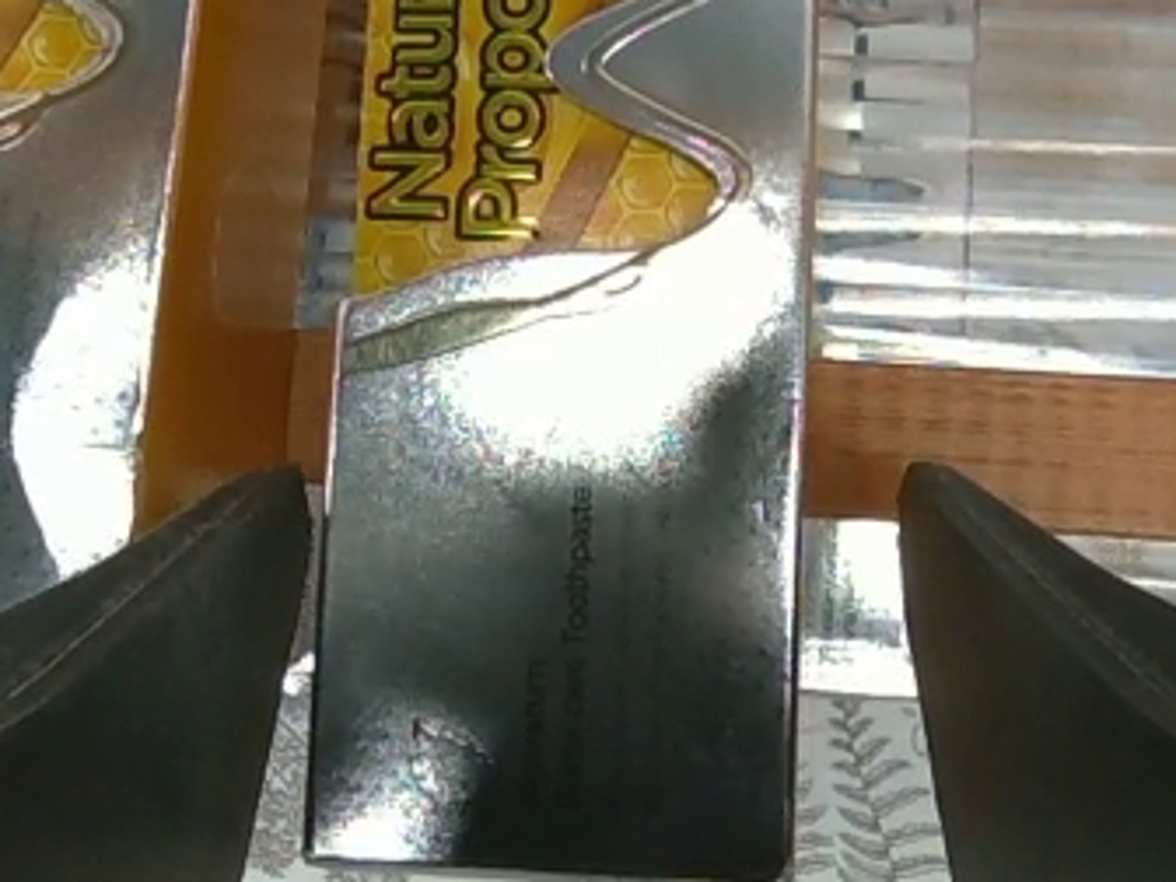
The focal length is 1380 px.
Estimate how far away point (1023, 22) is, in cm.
33.0
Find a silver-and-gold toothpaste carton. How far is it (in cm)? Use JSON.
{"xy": [558, 558], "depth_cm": 13.2}
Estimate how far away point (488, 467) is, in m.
0.133
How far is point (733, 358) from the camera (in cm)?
13.2
